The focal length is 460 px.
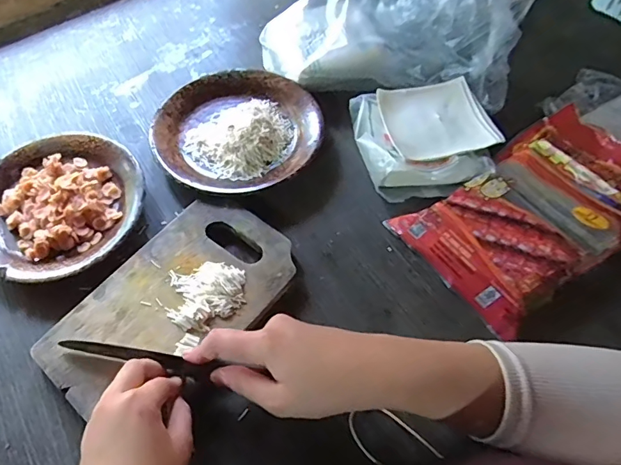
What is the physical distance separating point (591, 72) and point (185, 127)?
0.49 m

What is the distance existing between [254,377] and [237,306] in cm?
9.2

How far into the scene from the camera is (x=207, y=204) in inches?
18.24

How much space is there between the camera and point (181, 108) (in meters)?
0.54

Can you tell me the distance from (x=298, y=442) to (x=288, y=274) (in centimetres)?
14.3

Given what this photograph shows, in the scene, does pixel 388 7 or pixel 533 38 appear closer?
pixel 388 7

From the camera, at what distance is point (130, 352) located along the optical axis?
36.3cm

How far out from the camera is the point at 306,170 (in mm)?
497

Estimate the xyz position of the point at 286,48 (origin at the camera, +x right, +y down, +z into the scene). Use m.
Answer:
(-0.034, -0.223, 0.569)

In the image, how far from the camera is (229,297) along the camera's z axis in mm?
406

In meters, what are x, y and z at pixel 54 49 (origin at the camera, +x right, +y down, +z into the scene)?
(-0.364, -0.261, 0.604)

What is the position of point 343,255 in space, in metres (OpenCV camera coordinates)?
(0.028, 0.023, 0.465)

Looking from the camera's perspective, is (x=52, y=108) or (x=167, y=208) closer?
(x=167, y=208)

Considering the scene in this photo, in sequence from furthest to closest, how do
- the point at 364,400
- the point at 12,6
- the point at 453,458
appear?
the point at 12,6, the point at 453,458, the point at 364,400

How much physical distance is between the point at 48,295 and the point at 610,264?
523mm

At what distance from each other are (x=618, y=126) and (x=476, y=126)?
5.71 inches

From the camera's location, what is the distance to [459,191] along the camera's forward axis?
19.03 inches

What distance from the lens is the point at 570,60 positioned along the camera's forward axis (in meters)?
0.64

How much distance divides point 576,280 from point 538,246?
1.80 inches

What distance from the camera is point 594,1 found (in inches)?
27.60

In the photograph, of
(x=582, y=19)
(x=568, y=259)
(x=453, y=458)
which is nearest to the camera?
(x=453, y=458)

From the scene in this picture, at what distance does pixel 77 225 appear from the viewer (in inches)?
17.09
